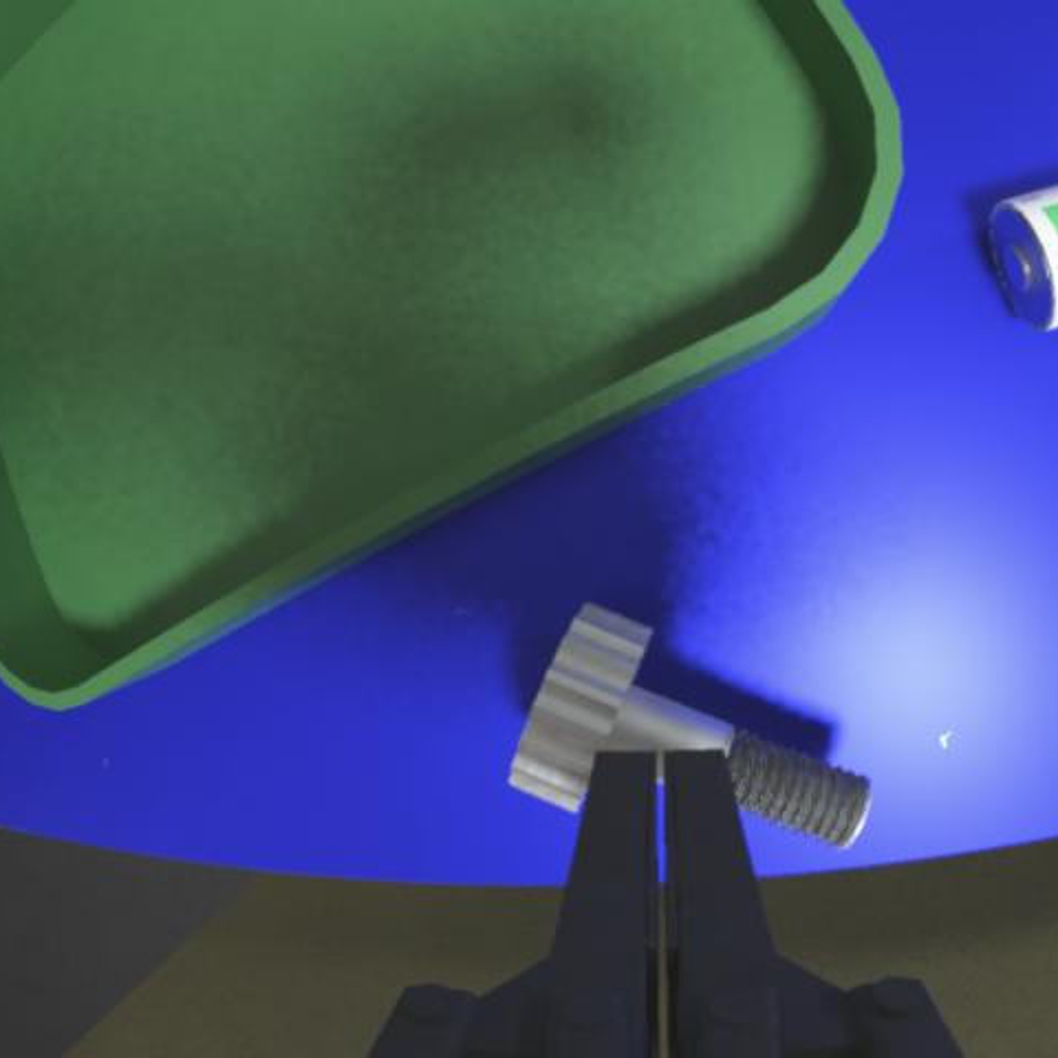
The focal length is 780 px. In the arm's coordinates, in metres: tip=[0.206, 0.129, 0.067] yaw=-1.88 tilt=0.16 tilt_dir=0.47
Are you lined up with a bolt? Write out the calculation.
Bolt: at (660, 726)
Going straight down, the gripper lands at: (671, 760)
Offset right in the picture ≈ -0.002 m
Offset up in the picture ≈ 0.006 m
Picture right, in the arm's axes = (cos(yaw), sin(yaw)) = (cos(-1.88), sin(-1.88)) = (-0.304, -0.953)
Picture up, in the arm's axes = (-sin(yaw), cos(yaw)) = (0.953, -0.304)
Move = offset right * picture right + offset up * picture up = -0.002 * (-0.304, -0.953) + 0.006 * (0.953, -0.304) = (0.006, 0.000) m
New position = tip + move = (0.206, 0.129) + (0.006, 0.000) = (0.212, 0.129) m
Distance to move = sqrt(0.006^2 + 0.000^2) = 0.006 m
Lined up (within 0.02 m)? 0.006 < 0.02, so yes
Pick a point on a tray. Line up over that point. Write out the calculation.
Tray: at (329, 276)
Going straight down, the gripper lands at: (671, 760)
Offset right in the picture ≈ -0.077 m
Offset up in the picture ≈ 0.096 m
Picture right, in the arm's axes = (cos(yaw), sin(yaw)) = (cos(-1.88), sin(-1.88)) = (-0.304, -0.953)
Picture up, in the arm's axes = (-sin(yaw), cos(yaw)) = (0.953, -0.304)
Move = offset right * picture right + offset up * picture up = -0.077 * (-0.304, -0.953) + 0.096 * (0.953, -0.304) = (0.115, 0.044) m
New position = tip + move = (0.206, 0.129) + (0.115, 0.044) = (0.321, 0.173) m
Distance to move = sqrt(0.115^2 + 0.044^2) = 0.123 m
Lined up before the move (within 0.02 m)? 0.123 >= 0.02, so no
